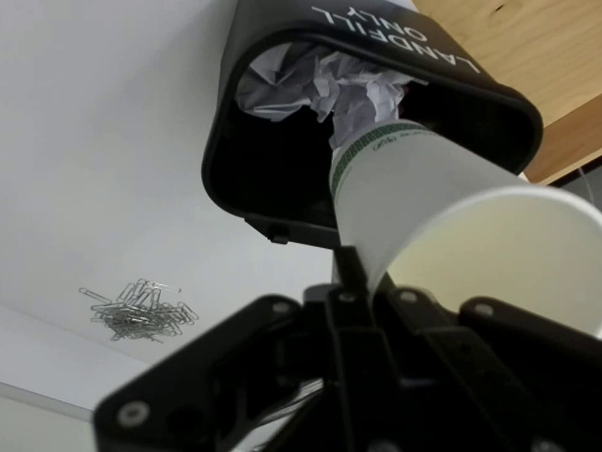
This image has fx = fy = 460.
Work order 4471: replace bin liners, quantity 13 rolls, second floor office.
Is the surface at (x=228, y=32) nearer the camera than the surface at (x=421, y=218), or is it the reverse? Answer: The surface at (x=421, y=218).
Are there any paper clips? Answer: Yes, there is a pile of paper clips.
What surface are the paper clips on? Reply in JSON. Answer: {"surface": "smooth white surface"}
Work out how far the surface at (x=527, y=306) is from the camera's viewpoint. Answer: Around 18.9cm.
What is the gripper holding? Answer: A white paper cup
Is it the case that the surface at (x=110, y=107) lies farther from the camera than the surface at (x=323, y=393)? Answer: Yes.
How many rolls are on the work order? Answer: 13 rolls
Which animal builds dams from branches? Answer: The beaver
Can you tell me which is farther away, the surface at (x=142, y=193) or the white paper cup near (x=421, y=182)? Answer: The surface at (x=142, y=193).
